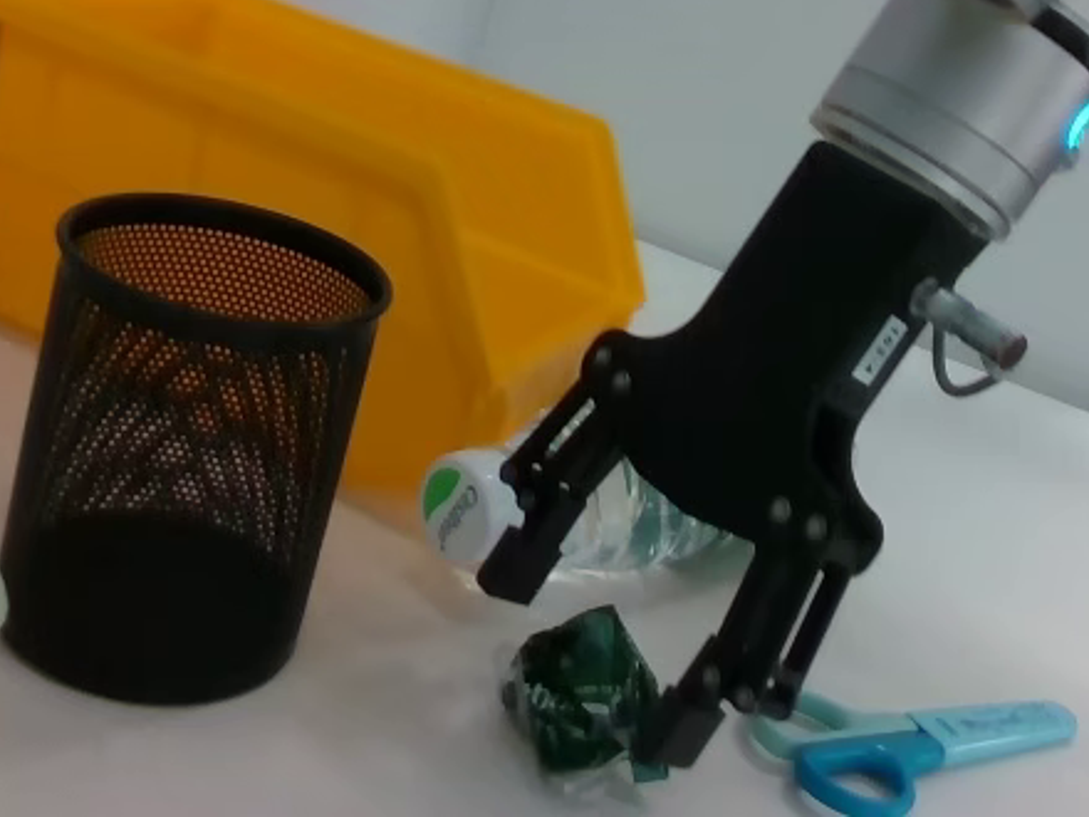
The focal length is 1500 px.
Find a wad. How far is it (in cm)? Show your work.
Pixel: (587, 699)
Endpoints: (534, 746), (654, 677)
Apparent size = √((654 - 534)² + (746 - 677)²) = 138 px
Real size ≈ 3.5 cm
Depth = focal length × real size / apparent size = 1500 × 3.5 / 138 = 38.0 cm
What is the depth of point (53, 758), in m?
0.342
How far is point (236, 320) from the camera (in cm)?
33.6
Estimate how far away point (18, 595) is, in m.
0.371
